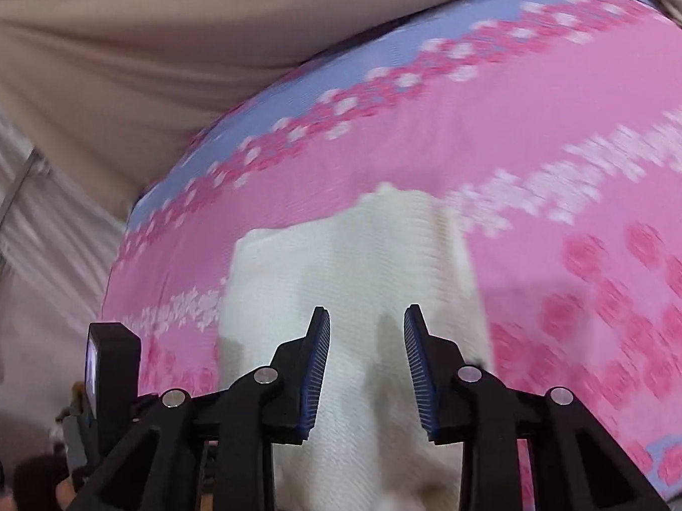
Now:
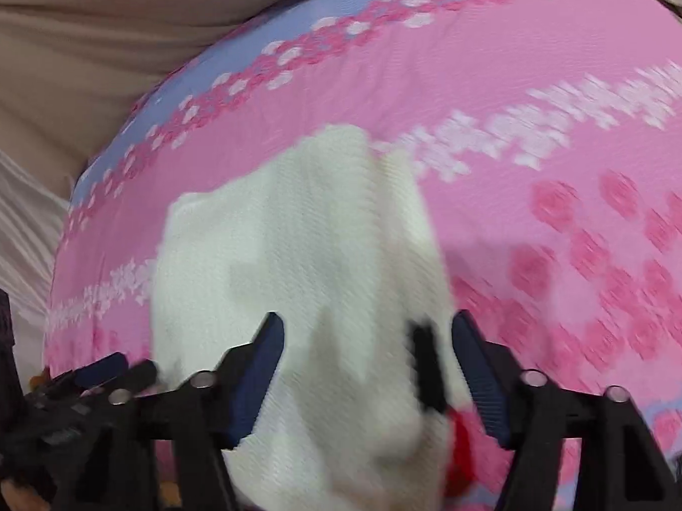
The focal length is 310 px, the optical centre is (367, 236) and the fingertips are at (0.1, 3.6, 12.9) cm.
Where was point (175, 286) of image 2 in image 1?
[241, 317]
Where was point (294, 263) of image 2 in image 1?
[359, 307]
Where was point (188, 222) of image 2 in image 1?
[255, 258]
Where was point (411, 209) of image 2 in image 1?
[458, 262]
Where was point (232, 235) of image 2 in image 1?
[298, 273]
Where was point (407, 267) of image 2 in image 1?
[452, 314]
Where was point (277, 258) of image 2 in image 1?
[342, 297]
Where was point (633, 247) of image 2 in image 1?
[654, 295]
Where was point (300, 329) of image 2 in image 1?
[362, 361]
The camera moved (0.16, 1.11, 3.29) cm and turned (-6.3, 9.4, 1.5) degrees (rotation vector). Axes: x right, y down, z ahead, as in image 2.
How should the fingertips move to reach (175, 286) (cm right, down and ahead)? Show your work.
Match in image 1: (241, 317)
Lens distortion: too large to triangulate
Depth ≈ 19.7 cm
Right of the camera ≈ -14.4 cm
Down from the camera ≈ 3.8 cm
Offset = (right, down, depth) - fingertips = (-14.4, 3.8, 19.7) - (0.1, 3.6, 12.9) = (-14.5, 0.2, 6.8) cm
Would closing now pinch that exact spot? no
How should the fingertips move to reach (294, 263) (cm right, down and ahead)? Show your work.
Match in image 1: (359, 307)
Lens distortion: too large to triangulate
Depth ≈ 16.9 cm
Right of the camera = (x - centre x) × depth / focal length = (294 - 367) × 16.9 / 310 = -4.0 cm
Down from the camera = (y - centre y) × depth / focal length = (263 - 236) × 16.9 / 310 = 1.5 cm
Offset = (right, down, depth) - fingertips = (-4.0, 1.5, 16.9) - (0.1, 3.6, 12.9) = (-4.1, -2.1, 4.0) cm
Would closing now pinch that exact spot? no
